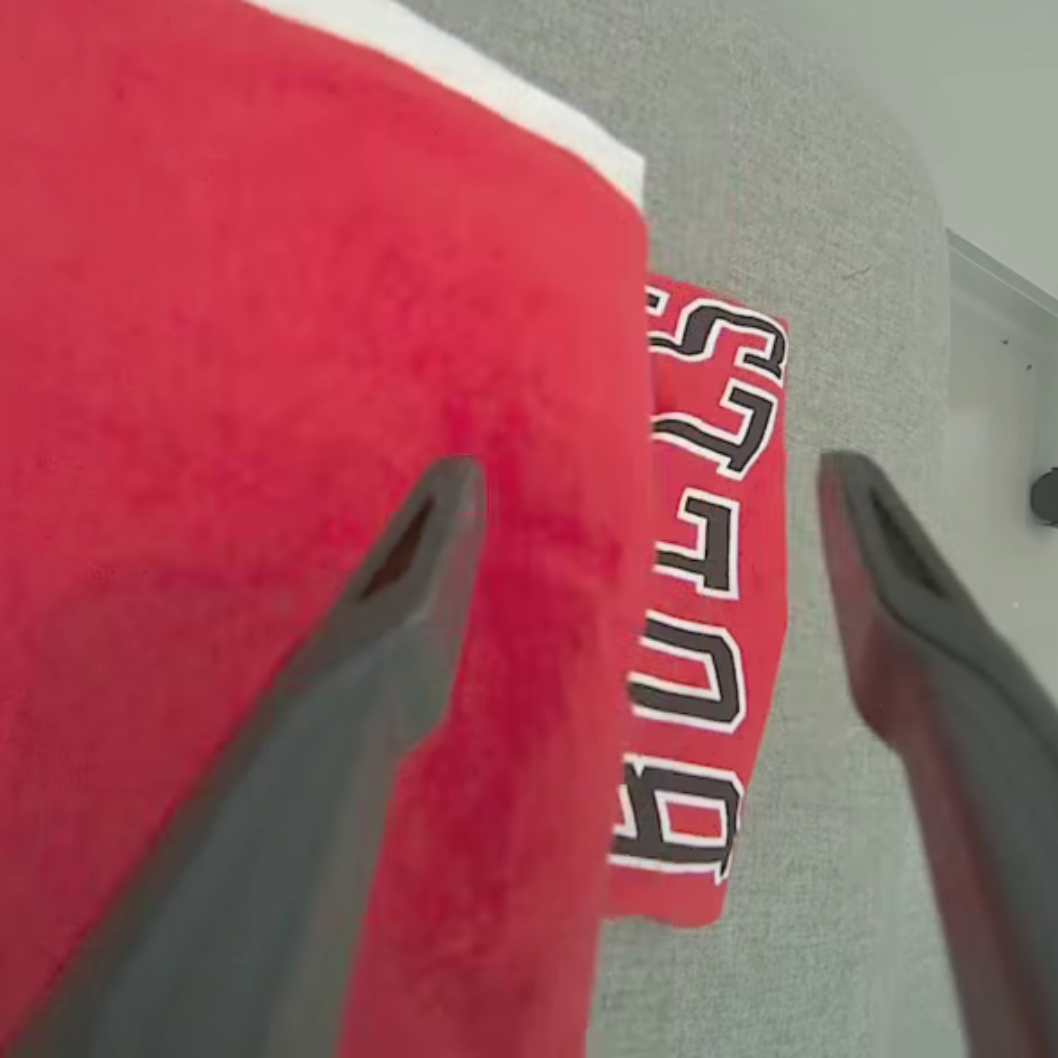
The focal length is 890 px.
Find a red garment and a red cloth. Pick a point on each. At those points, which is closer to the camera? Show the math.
Red garment: pixel (708, 655), depth ≈ 20.6 cm
Red cloth: pixel (11, 281), depth ≈ 14.5 cm
Compare the depths: 14.5 < 20.6
Answer: red cloth
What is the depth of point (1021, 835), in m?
0.063
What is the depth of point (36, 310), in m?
0.146
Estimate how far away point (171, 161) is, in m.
0.164
